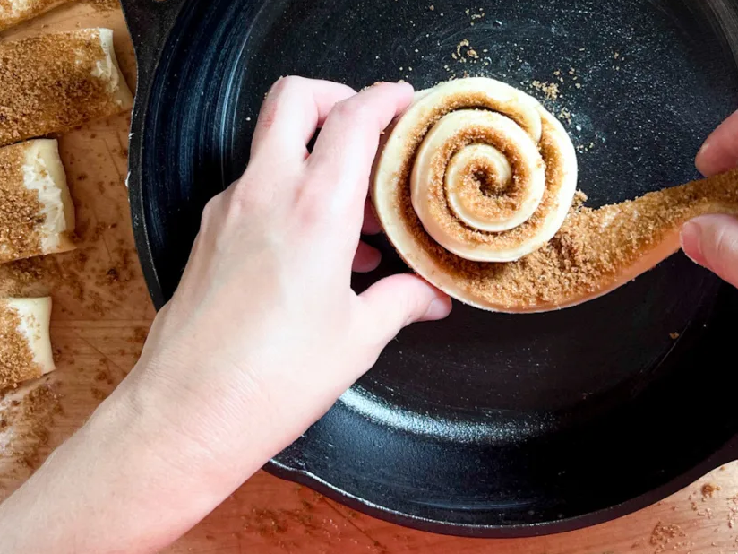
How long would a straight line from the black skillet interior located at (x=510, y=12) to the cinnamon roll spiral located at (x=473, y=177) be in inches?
3.8 inches

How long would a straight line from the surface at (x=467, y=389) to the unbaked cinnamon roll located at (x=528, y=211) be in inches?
4.1 inches

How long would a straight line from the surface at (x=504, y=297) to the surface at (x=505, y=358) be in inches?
2.0 inches

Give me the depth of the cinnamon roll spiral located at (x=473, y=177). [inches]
17.1 inches

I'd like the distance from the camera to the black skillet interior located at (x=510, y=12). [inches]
19.5 inches

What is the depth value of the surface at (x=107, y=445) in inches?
14.9 inches

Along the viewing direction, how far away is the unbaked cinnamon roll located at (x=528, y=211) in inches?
17.2 inches

